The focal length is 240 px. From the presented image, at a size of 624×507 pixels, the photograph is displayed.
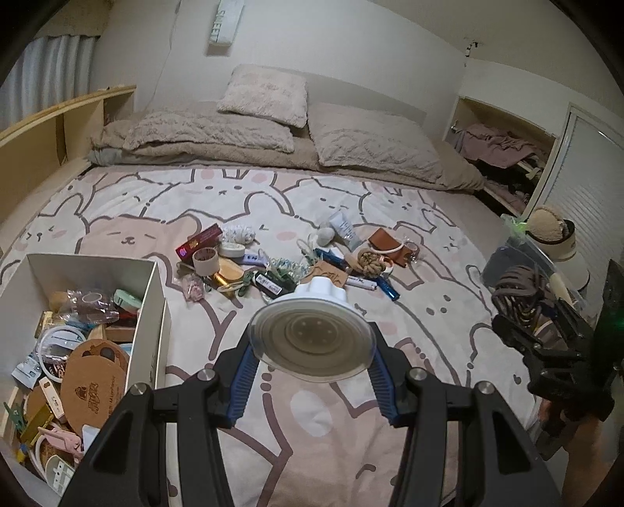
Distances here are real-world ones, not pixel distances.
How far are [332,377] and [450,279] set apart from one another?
1.760ft

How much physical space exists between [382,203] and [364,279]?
15.59 inches

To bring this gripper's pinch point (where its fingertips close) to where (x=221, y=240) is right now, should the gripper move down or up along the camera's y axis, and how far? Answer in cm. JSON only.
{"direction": "up", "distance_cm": 8.6}

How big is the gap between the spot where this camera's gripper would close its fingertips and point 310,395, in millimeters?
189

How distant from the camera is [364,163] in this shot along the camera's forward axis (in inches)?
35.96

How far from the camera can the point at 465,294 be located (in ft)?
1.619

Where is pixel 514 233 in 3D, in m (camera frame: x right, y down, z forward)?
(0.556, -0.095, 0.467)

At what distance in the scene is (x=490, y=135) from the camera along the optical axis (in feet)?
3.159

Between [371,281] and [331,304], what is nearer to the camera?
[331,304]

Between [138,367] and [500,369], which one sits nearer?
[138,367]

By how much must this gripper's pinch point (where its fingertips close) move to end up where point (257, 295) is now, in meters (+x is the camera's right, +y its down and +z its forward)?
(-0.086, 0.011, 0.256)

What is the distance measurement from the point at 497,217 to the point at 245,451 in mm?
1450

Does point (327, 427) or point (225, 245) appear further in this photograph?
point (225, 245)

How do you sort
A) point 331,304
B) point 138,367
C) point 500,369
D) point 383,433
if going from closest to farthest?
point 331,304
point 138,367
point 383,433
point 500,369

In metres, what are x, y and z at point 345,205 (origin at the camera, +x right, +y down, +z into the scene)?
(0.107, -0.189, 0.700)

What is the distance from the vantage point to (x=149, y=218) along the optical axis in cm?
47.3

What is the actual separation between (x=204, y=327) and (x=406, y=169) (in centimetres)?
103.1

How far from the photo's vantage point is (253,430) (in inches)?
8.81

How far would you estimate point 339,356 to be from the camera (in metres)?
0.104

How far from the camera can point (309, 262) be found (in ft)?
1.530

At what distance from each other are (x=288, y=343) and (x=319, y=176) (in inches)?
30.44

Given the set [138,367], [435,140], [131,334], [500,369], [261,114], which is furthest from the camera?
[435,140]

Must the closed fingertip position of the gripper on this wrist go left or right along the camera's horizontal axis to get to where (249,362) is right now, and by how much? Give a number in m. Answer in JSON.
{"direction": "left", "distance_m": 0.026}

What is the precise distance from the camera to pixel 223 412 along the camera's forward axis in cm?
6.4

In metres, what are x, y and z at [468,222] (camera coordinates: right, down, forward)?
(0.658, -0.190, 0.827)

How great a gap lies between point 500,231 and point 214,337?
1.202m

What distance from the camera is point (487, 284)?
0.549 meters
